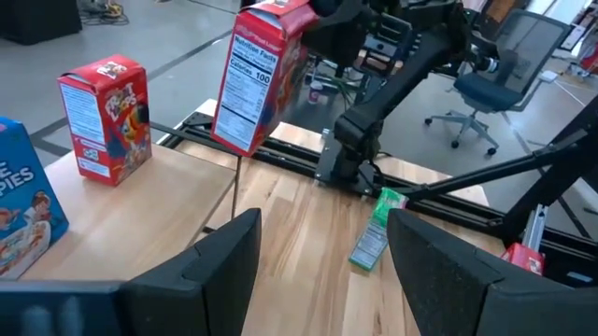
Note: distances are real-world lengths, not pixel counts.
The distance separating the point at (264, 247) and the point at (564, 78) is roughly 239.1 inches.
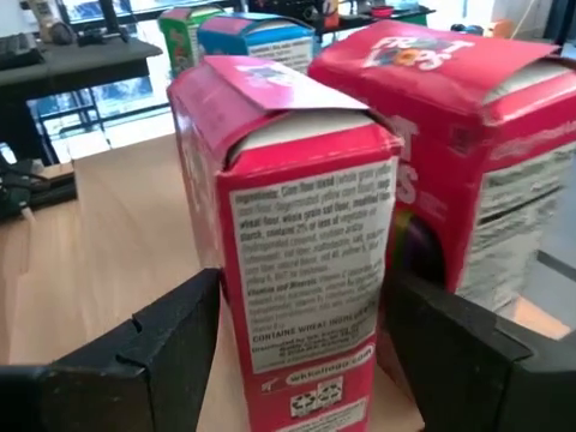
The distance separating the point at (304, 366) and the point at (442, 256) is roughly 1.9 inches.
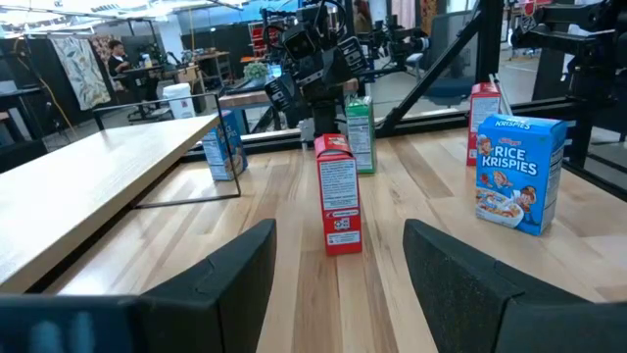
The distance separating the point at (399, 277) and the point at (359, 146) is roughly 10.8 inches.
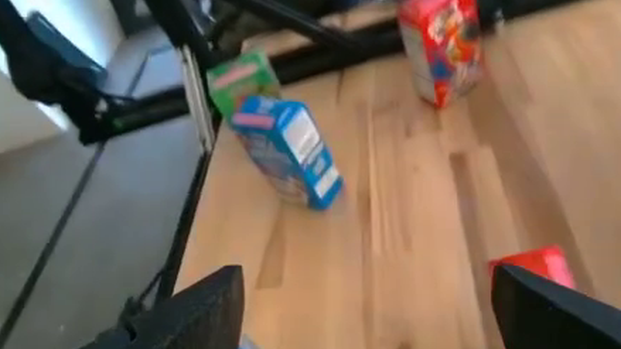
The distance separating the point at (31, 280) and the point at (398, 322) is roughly 88.6 inches.
